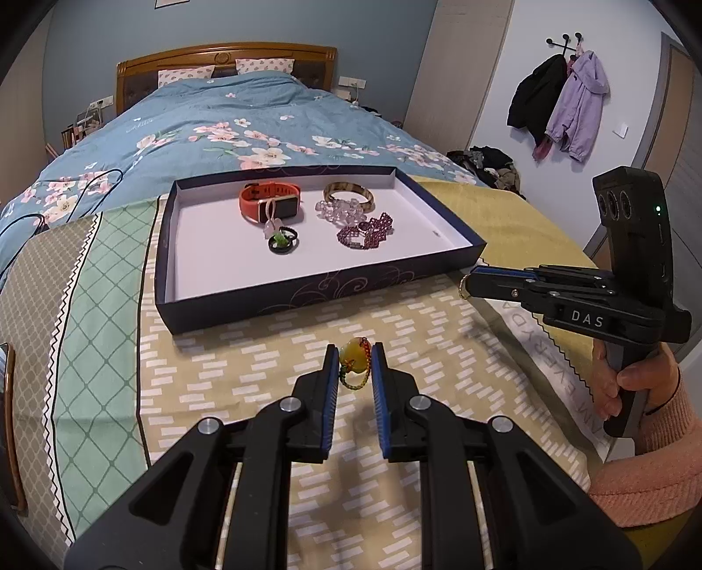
Give the depth of the spot at pixel x=487, y=435 relative to the camera. Answer in centimetres. Answer in JSON. Answer: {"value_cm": 6.6}
Please report the distance between the lens and the yellow pendant seen at x=356, y=353. Answer in centimetres. Answer in JSON. Answer: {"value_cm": 12.3}
distance camera the spot at pixel x=472, y=114
Answer in centimetres. Answer in JSON. Answer: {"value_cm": 165.8}
How far is the spot at pixel x=293, y=293 from where the picture was taken in centimetres? Answer in JSON. Answer: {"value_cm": 18.1}
Say the depth of the spot at pixel x=356, y=77. Answer in centimetres. Answer in JSON. Answer: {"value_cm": 191.7}
Find the distance between the spot at pixel x=299, y=84 and the camera. Answer in centimetres. Answer in JSON. Answer: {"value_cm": 152.8}
Can you tell how far the spot at pixel x=438, y=309 is from the camera in centimetres? Answer in JSON. Answer: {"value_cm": 22.3}
Find the real distance, not the image one, between the spot at pixel x=503, y=80 and the yellow pendant seen at x=356, y=353. Answer in centimetres. Answer in JSON. Answer: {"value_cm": 217.9}
